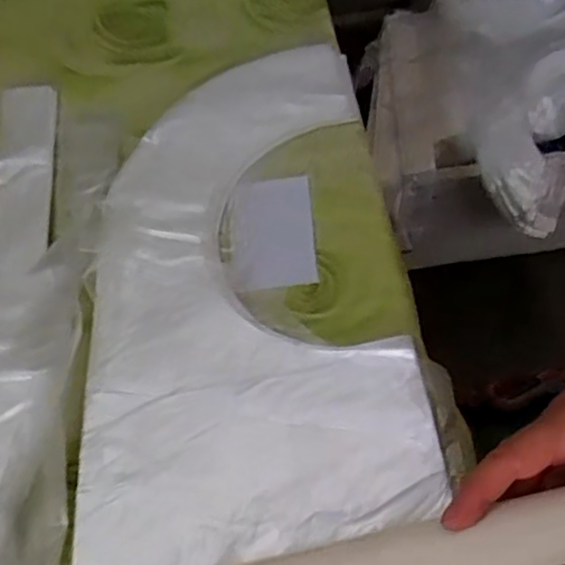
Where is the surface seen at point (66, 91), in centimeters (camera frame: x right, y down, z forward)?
(-16.2, -14.3, 55.6)

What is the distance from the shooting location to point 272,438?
0.394 meters

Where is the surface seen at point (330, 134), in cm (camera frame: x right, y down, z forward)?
(3.9, -10.7, 50.6)

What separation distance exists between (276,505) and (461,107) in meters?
0.759

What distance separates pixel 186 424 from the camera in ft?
1.325

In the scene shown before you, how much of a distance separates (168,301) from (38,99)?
0.704 ft

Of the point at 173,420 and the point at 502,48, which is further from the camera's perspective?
the point at 502,48

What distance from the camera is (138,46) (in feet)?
1.897

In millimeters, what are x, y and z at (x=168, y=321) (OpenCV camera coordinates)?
(-72, 28, 436)

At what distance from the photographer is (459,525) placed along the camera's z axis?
0.312 metres

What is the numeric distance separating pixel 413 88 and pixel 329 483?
2.463ft

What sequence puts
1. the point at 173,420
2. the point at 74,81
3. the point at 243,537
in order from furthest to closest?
the point at 74,81, the point at 173,420, the point at 243,537

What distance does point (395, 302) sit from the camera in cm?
44.4

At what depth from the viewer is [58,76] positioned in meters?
0.561

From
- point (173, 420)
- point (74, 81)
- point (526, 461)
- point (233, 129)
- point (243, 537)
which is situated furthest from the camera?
point (74, 81)

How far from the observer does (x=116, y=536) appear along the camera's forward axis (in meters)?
0.378

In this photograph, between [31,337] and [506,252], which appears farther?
[506,252]

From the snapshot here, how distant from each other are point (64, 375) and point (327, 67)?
0.961 feet

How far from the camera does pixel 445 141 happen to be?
37.81 inches

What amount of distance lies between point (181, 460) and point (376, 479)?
11.8cm

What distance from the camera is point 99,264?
452 mm

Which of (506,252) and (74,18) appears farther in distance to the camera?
(506,252)

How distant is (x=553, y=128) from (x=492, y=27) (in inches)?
6.95
